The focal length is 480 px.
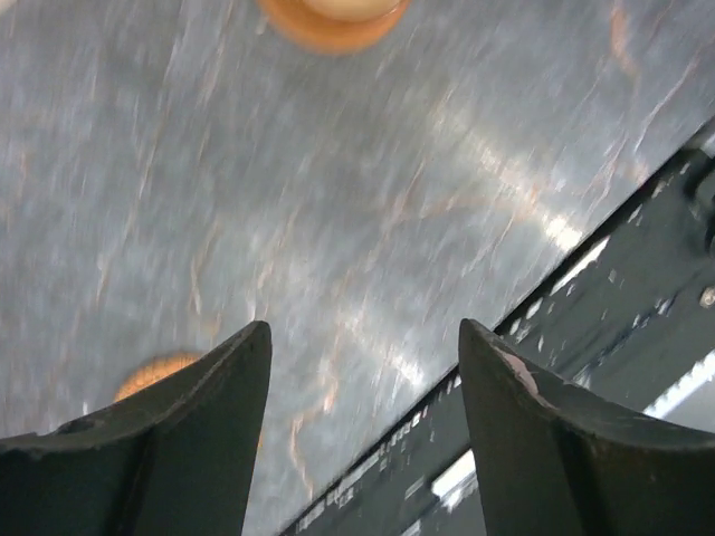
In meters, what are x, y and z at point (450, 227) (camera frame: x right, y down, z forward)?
(0.057, -0.025, 0.294)

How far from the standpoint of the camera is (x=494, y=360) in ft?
0.342

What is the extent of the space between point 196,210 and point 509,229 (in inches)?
7.49

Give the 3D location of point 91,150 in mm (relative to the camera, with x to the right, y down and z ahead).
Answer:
(-153, -68, 280)

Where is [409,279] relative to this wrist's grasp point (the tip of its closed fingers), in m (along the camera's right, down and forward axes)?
(0.031, -0.012, 0.153)

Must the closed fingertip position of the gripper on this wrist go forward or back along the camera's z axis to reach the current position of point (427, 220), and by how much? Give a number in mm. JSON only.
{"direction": "forward", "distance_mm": 144}

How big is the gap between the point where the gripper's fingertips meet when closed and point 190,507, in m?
0.079

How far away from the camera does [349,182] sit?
28.7 centimetres

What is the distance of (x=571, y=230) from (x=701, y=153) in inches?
3.47

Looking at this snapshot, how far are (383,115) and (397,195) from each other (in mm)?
47

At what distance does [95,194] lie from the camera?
28.7 cm

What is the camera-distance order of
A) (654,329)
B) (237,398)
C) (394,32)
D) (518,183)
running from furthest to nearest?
(654,329) → (518,183) → (394,32) → (237,398)

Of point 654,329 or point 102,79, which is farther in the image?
point 654,329

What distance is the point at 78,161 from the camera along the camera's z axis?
0.282m

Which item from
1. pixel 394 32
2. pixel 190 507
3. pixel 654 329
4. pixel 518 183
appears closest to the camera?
pixel 190 507

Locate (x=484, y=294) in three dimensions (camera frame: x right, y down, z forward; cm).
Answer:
(8.1, 1.7, 30.6)

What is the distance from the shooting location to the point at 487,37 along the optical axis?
0.267 meters

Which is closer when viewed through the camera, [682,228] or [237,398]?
[237,398]

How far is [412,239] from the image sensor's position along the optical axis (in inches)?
11.66

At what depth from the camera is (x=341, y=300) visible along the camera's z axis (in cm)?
30.6

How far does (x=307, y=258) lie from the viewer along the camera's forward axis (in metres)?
0.299

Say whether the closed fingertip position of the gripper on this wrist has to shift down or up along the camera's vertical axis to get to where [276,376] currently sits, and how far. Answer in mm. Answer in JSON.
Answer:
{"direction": "down", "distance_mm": 53}

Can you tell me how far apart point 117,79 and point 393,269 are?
191 millimetres

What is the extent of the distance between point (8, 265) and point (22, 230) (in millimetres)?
25

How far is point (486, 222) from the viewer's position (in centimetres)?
29.4

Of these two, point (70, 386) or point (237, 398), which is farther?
point (70, 386)

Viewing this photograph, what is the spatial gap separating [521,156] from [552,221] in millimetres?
45
